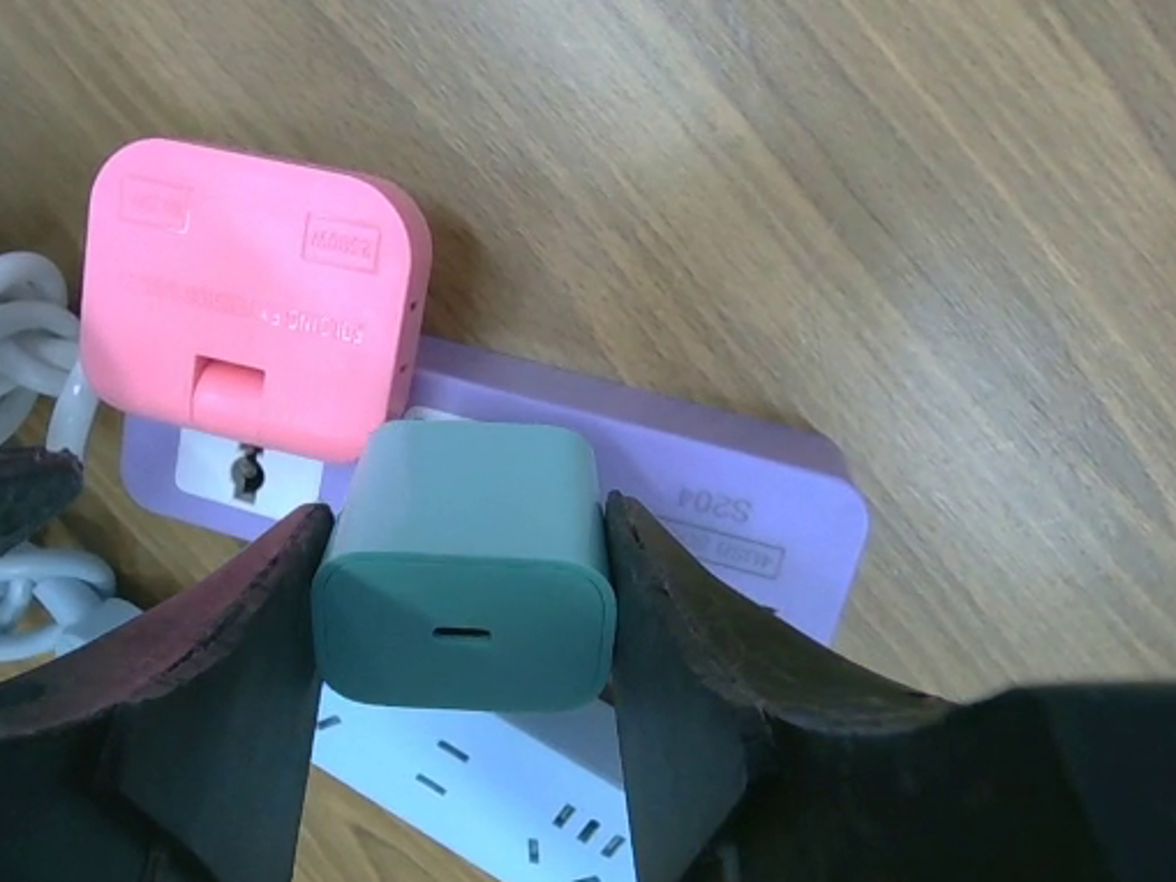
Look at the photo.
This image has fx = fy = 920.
After the wrist spins the camera half a turn around its viewing axis, where would the purple power strip be relative to the teal charger plug: left or right? Answer: left
If the robot collected items in top-down order as shown in the photo, which of the purple power strip or the pink cube adapter would be collected later? Answer: the purple power strip
If the purple power strip slid into the pink cube adapter, which way would the pink cube adapter get knocked from the camera's view, left or right? Answer: left
Counting pixel rows from the top of the image, which of the pink cube adapter or the purple power strip has the higher row index? Answer: the purple power strip
Looking at this photo's reflection in a mirror, which side of the picture is the pink cube adapter on, left or right? Answer: right
